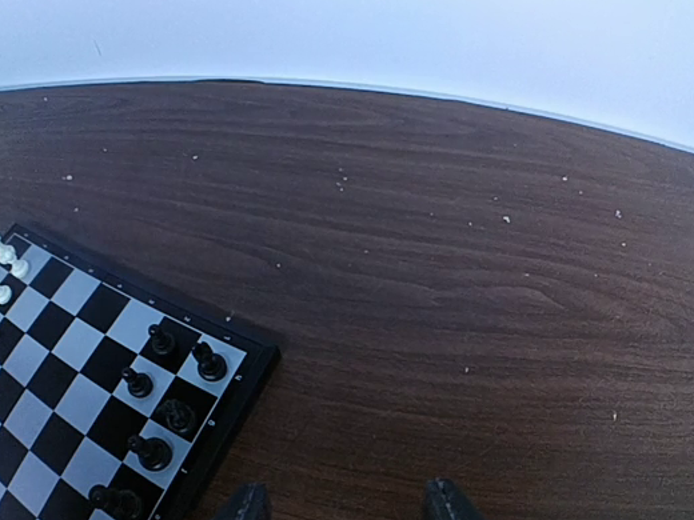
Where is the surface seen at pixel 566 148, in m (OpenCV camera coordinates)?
(0.219, -0.111, 0.406)

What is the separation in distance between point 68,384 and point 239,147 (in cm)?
25.6

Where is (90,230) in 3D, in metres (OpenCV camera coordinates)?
(-0.222, -0.026, 0.348)

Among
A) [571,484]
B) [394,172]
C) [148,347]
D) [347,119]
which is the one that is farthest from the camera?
[347,119]

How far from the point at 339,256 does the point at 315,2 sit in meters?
0.28

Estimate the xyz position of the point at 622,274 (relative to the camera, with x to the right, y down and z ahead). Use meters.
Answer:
(0.219, 0.011, 0.315)

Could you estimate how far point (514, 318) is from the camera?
29.4cm

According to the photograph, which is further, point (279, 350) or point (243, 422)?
point (279, 350)

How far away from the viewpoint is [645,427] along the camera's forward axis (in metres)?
0.24

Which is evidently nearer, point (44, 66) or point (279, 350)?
point (279, 350)

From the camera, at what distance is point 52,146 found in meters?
0.43

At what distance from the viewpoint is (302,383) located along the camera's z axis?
270 millimetres

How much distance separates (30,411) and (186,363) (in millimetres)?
117

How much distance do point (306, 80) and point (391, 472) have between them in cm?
41.1

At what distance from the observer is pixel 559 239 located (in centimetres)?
33.6

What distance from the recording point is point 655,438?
0.772 feet

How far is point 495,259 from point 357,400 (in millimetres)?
148

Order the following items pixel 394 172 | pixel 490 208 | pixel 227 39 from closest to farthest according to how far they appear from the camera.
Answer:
pixel 490 208, pixel 394 172, pixel 227 39

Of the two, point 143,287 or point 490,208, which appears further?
point 490,208

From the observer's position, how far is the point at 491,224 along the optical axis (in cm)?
34.5

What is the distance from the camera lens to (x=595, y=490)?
0.22m

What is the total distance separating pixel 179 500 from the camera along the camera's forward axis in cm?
21.0

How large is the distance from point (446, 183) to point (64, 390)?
0.33 m
